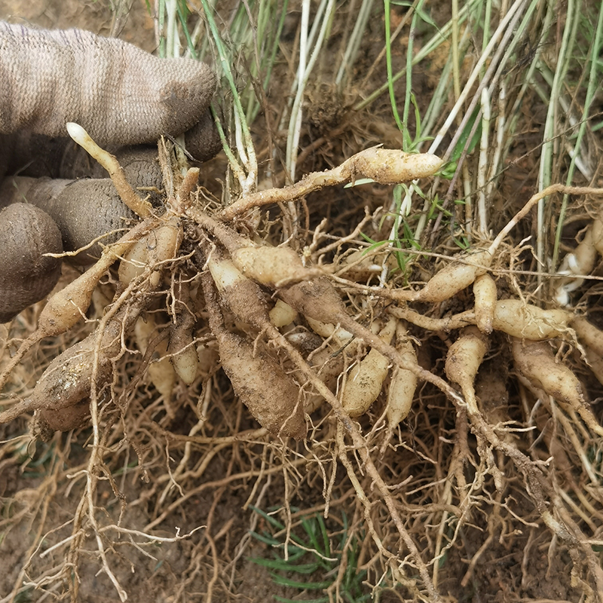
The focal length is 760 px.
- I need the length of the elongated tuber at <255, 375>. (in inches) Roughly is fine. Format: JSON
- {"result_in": 2}
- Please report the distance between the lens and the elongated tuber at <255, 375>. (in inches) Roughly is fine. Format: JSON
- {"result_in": 8}
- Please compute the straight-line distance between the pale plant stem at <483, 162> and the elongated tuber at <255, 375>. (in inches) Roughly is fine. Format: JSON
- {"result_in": 4}
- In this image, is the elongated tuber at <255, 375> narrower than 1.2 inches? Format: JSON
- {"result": true}
